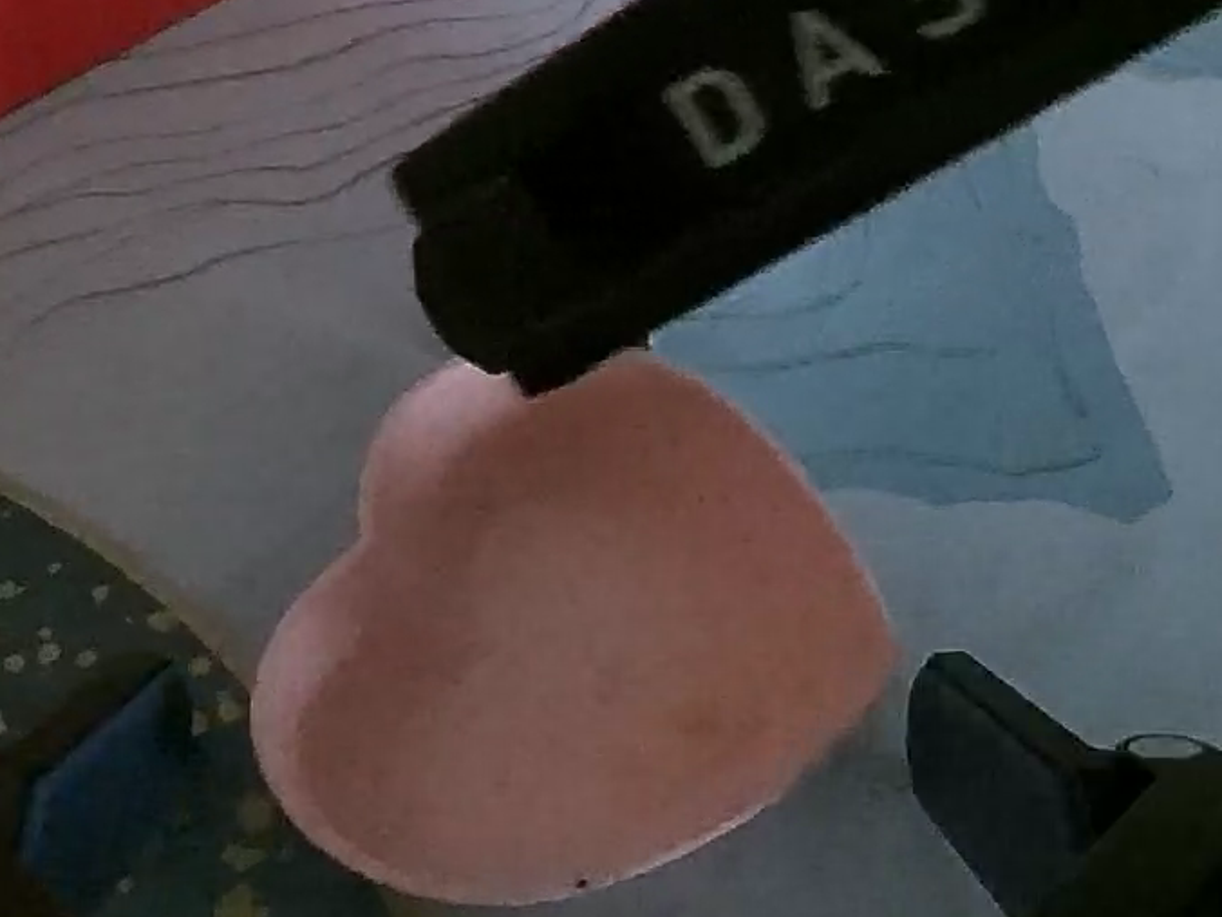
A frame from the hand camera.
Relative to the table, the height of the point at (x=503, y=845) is 0.8 inches.
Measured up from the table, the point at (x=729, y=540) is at 0.8 inches.
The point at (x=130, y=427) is 0.0 inches above the table.
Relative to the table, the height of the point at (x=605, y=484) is 0.8 inches.
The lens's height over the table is 5.8 inches.
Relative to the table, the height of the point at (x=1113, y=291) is 0.0 inches.
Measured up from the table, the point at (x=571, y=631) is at 0.8 inches.
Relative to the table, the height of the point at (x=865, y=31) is 4.0 inches.
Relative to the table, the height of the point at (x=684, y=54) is 3.8 inches.
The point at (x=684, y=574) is 0.8 inches above the table.
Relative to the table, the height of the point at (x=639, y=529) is 0.8 inches.
